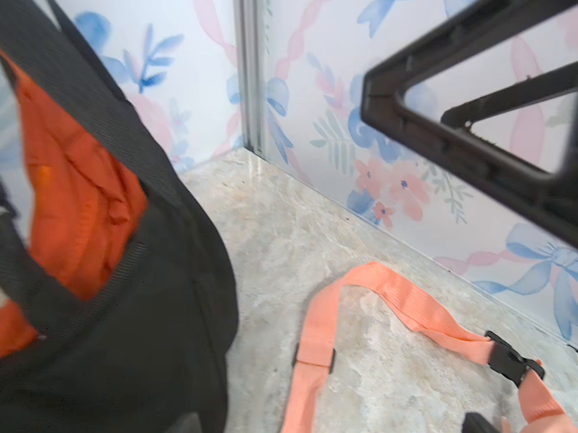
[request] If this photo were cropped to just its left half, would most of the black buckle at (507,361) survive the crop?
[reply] no
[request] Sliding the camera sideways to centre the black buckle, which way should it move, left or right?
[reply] right
